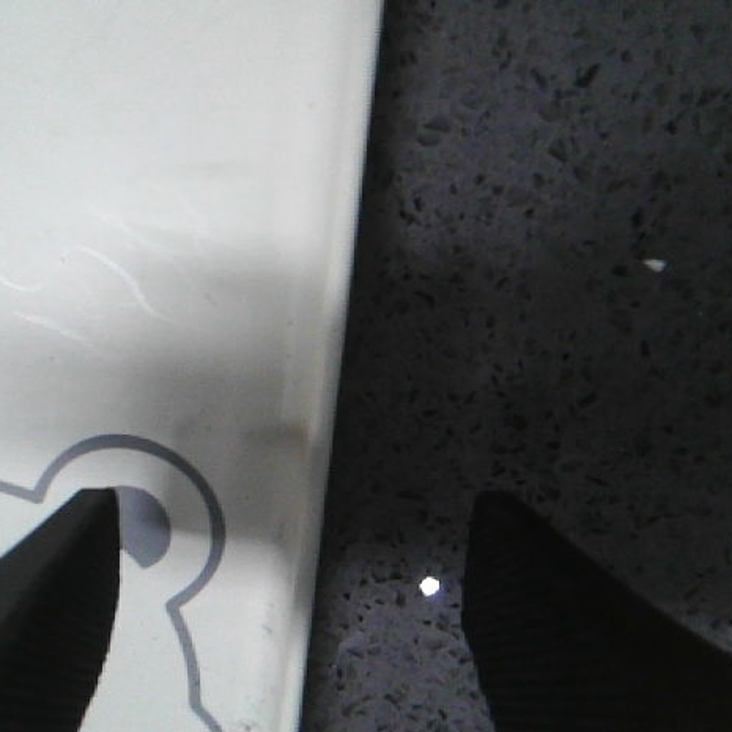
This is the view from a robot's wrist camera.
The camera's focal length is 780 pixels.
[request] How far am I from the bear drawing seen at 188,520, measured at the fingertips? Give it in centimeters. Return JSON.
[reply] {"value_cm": 2.7}
